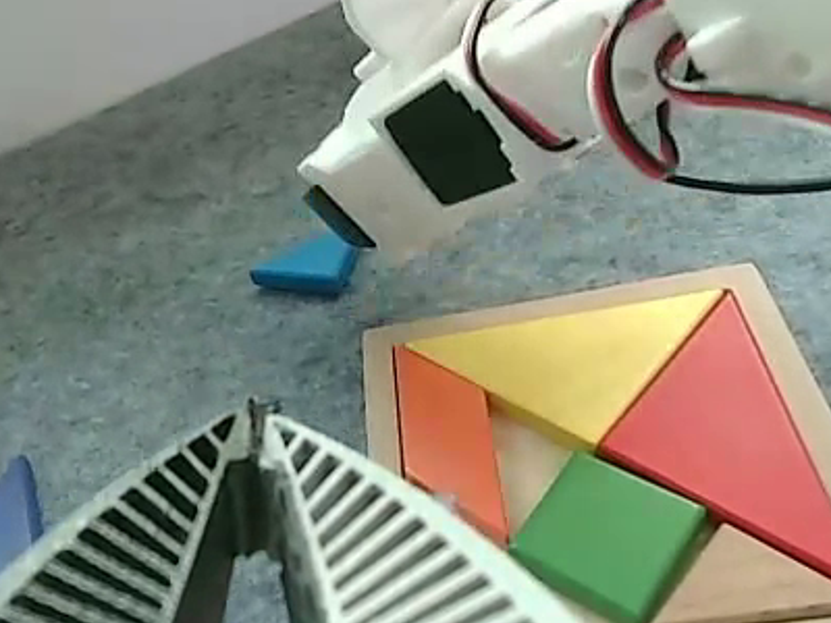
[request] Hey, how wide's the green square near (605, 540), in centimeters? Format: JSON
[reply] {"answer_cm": 3.7}
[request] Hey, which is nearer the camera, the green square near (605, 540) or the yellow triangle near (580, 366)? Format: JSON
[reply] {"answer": "green square"}
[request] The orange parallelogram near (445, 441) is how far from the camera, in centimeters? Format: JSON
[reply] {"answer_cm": 26.3}
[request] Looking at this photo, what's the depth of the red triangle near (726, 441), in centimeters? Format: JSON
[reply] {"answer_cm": 24.0}
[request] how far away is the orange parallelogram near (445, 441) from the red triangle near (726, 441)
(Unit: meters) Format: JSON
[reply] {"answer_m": 0.072}
